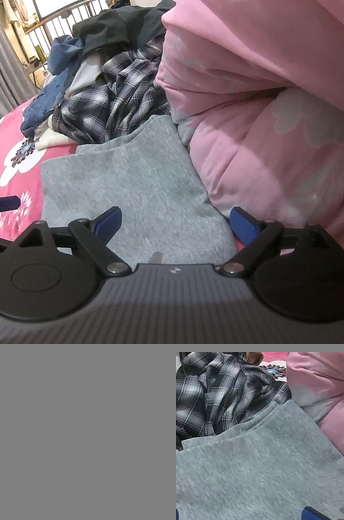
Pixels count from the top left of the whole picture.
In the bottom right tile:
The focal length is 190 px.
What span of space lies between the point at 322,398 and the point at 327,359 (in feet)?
0.194

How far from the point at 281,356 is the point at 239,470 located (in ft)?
2.005

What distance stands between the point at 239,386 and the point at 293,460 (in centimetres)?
17.1

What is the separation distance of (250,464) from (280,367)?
1.530 ft

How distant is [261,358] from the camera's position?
511 millimetres

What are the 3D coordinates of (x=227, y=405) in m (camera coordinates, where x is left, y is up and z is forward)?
(0.056, 0.054, 0.328)

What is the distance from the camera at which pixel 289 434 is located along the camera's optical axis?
266mm

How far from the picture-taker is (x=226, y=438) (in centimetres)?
25.8

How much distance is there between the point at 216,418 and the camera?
321 millimetres

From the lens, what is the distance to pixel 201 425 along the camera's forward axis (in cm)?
31.5

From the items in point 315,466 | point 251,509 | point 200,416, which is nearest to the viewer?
point 251,509

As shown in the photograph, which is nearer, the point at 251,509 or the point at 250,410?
the point at 251,509

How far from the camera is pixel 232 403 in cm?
32.8

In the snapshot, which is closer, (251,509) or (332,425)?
(251,509)

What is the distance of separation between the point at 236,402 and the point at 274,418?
0.092 meters

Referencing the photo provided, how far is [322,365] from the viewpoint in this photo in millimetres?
229

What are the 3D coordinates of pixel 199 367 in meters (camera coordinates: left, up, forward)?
(0.116, 0.141, 0.348)

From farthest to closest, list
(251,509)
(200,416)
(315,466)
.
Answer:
(200,416) → (315,466) → (251,509)

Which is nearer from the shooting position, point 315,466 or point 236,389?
point 315,466

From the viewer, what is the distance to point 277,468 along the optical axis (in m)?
0.234

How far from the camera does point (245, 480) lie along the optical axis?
0.696 feet

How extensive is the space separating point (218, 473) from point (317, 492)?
12.1 centimetres

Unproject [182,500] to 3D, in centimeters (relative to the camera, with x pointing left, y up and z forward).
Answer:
(8.3, -6.8, 18.2)
